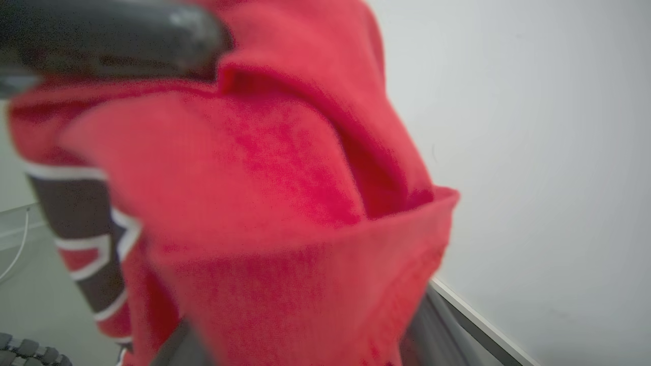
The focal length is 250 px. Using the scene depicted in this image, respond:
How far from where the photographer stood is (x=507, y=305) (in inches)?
20.92

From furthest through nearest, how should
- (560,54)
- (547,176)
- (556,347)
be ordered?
1. (556,347)
2. (547,176)
3. (560,54)

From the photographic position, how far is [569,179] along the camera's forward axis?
0.387 m

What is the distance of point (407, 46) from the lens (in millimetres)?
545

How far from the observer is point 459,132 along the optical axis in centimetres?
51.2

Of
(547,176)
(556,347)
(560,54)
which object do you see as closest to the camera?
(560,54)

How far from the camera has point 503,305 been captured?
1.765 ft

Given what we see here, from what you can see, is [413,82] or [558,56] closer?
[558,56]

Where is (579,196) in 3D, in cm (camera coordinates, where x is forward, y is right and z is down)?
(38.2, 41.7, -1.0)

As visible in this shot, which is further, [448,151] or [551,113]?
[448,151]

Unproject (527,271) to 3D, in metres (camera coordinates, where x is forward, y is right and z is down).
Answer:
(0.479, 0.408, 0.137)

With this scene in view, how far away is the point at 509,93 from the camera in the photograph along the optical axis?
0.420m

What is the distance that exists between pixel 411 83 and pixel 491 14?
0.618 feet

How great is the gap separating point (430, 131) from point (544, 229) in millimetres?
295

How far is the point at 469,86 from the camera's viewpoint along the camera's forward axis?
0.470 metres

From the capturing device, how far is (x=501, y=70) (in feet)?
1.375

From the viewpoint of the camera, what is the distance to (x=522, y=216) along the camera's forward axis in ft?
1.509

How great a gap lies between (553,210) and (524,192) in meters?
0.053

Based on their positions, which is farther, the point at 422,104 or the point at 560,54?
the point at 422,104

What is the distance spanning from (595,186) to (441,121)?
287 millimetres

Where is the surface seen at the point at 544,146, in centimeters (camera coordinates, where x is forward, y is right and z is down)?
(40.2, 37.4, -9.5)

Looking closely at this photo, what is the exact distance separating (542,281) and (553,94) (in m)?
0.343

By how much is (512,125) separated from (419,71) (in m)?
0.228
